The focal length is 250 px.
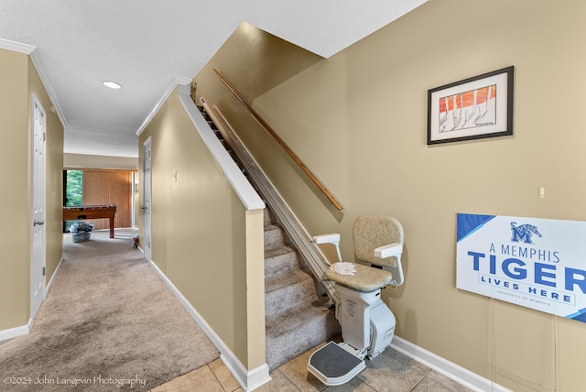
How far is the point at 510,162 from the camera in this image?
1.40 m

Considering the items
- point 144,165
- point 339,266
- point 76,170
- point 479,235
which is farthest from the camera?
point 76,170

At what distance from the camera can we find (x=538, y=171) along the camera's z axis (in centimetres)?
132

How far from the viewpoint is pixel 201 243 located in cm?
227

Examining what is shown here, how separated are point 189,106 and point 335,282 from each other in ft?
7.46

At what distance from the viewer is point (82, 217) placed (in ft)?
21.9

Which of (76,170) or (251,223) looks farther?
(76,170)

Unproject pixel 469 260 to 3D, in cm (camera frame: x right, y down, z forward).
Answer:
(108, 40, 157)

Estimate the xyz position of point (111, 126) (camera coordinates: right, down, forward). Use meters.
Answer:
(-3.52, -1.34, 4.93)

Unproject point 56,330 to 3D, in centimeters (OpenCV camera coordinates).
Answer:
(-211, 120, 227)

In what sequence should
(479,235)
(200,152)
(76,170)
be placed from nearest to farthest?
(479,235) → (200,152) → (76,170)

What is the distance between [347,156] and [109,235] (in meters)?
8.31

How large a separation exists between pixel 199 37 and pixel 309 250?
6.99 ft

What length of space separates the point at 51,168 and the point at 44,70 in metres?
1.41

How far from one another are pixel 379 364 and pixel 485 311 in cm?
78

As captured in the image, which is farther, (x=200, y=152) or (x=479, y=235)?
(x=200, y=152)

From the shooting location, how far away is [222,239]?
1.91 metres

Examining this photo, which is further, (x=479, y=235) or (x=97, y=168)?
(x=97, y=168)

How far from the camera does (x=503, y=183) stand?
1.43 metres

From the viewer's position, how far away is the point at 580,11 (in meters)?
1.20

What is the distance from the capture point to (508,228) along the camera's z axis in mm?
1422

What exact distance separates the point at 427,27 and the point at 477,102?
0.63m

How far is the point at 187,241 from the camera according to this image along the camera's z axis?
103 inches
